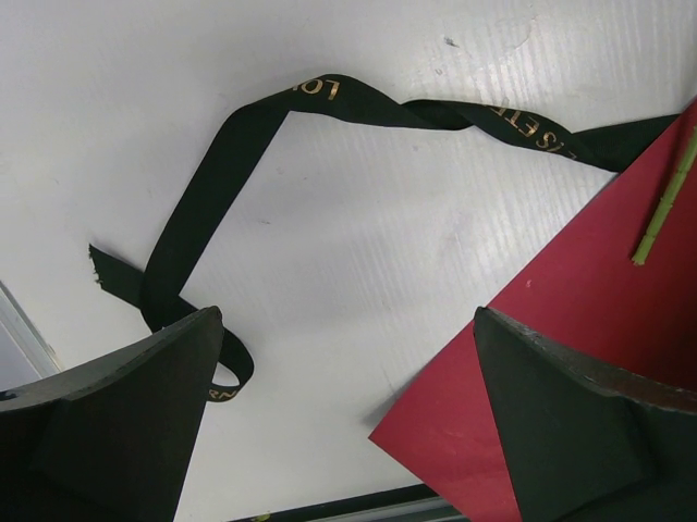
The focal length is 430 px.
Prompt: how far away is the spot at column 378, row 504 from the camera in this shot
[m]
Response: 0.323 m

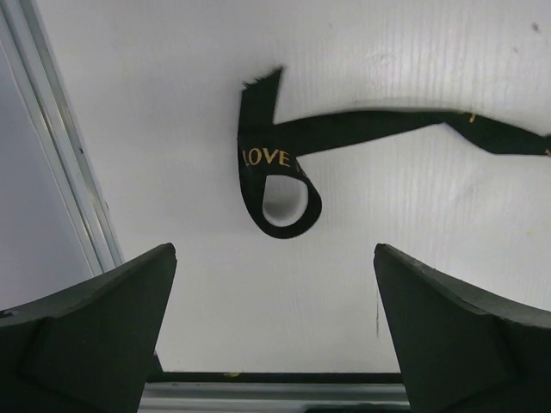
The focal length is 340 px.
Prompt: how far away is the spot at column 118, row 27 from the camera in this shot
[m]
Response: 0.208 m

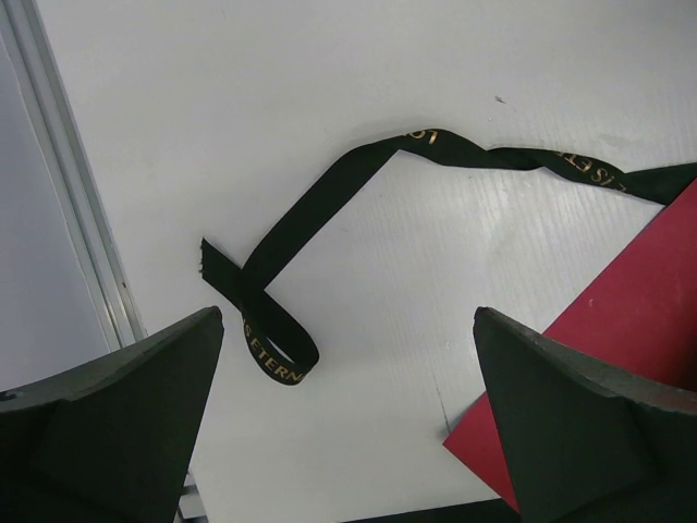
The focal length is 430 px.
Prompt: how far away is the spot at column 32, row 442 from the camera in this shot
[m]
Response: 0.062 m

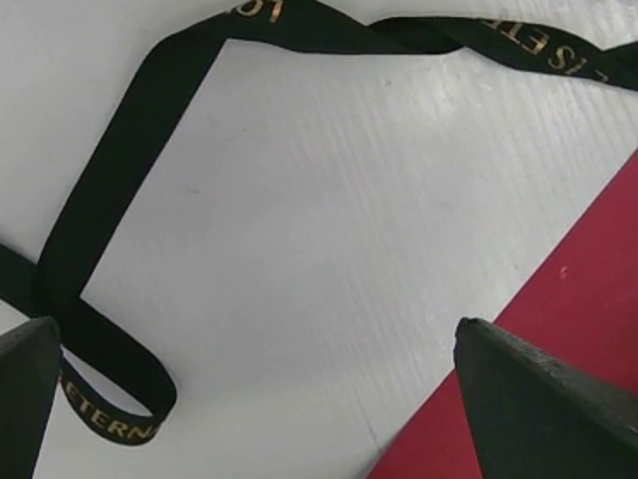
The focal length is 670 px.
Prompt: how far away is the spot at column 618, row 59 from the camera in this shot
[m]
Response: 0.254 m

